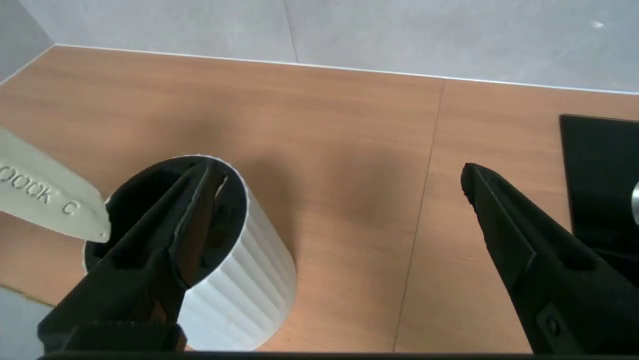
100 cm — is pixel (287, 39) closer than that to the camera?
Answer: Yes.
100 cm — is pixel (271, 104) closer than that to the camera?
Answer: Yes.
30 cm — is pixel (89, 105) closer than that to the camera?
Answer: No.
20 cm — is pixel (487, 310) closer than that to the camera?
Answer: No.
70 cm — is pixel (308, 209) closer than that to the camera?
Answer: Yes.
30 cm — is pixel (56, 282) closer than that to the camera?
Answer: No.
